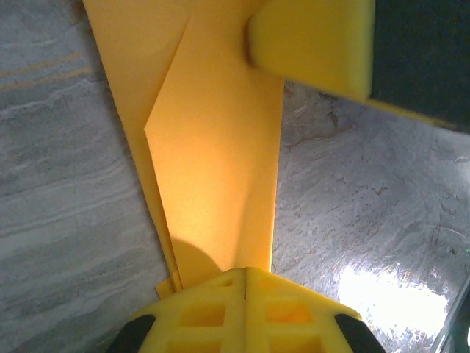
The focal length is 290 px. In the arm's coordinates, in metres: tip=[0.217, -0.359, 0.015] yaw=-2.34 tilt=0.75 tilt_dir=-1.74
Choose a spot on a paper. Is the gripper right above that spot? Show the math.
Paper: pixel (213, 147)
Spot straight below the gripper: (237, 282)
Offset right in the picture ≈ -0.012 m
Offset up in the picture ≈ 0.044 m
Picture right, in the arm's axes = (cos(yaw), sin(yaw)) = (cos(-2.34), sin(-2.34)) = (-0.696, -0.718)
Picture up, in the arm's axes = (-sin(yaw), cos(yaw)) = (0.718, -0.696)
Move = offset right × picture right + offset up × picture up = -0.012 × (-0.696, -0.718) + 0.044 × (0.718, -0.696) = (0.040, -0.022) m
Target = tip + move = (0.217, -0.359) + (0.040, -0.022) = (0.257, -0.381) m
Length of the move = √(0.040² + (-0.022)²) = 0.046 m
Lined up (within 0.02 m)? 0.046 ≥ 0.02, so no
